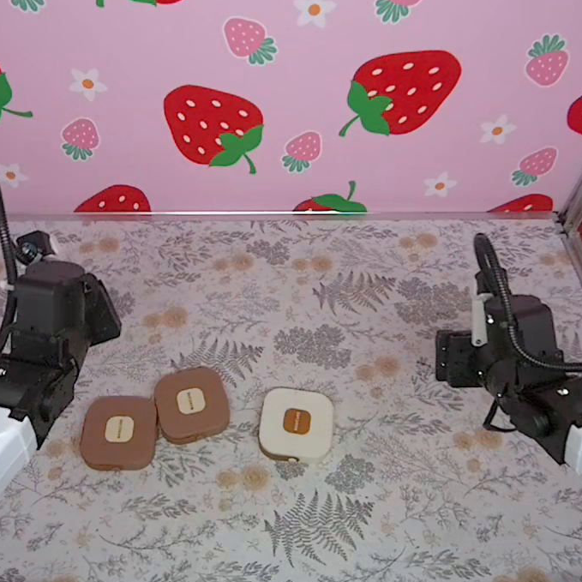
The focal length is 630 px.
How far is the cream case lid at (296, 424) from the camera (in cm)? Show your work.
Opposite edges: (296, 388), (296, 459)
Actual size ≈ 10.5 cm
Size in the image = 459 - 388 = 71 px
Distance = focal length * actual size / size in the image = 630 * 10.5 / 71 = 93.2 cm
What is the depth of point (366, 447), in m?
0.932
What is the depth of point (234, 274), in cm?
114.1
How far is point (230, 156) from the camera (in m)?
1.156
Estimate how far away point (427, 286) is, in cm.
113.2
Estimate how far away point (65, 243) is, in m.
1.189
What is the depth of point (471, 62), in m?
1.030
